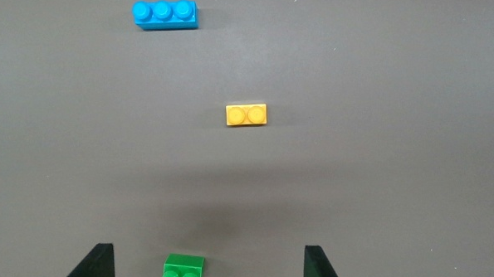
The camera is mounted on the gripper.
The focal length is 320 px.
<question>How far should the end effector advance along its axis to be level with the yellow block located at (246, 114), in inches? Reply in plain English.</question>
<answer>The fingertips would draw even with the yellow block located at (246, 114) after a forward move of 13.6 in.</answer>
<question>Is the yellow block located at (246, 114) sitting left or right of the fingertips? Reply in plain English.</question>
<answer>With the gripper as reference, the yellow block located at (246, 114) sits to the right.</answer>
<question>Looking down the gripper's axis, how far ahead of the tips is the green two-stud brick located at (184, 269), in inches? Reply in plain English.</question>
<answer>The approach depth from the fingertips to the green two-stud brick located at (184, 269) is about 13.6 in.</answer>
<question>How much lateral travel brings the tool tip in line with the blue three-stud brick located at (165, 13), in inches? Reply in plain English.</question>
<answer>Taken left-right from the claw, the blue three-stud brick located at (165, 13) is located 3.5 in to the left.</answer>
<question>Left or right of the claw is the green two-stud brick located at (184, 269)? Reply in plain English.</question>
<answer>Relative to my fingers, the green two-stud brick located at (184, 269) is on my left.</answer>
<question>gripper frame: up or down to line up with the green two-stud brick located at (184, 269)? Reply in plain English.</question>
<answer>For pointing at the green two-stud brick located at (184, 269), the required vertical shift in the gripper's own frame is down.</answer>
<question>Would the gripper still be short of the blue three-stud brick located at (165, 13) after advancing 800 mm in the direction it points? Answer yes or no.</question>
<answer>No.</answer>
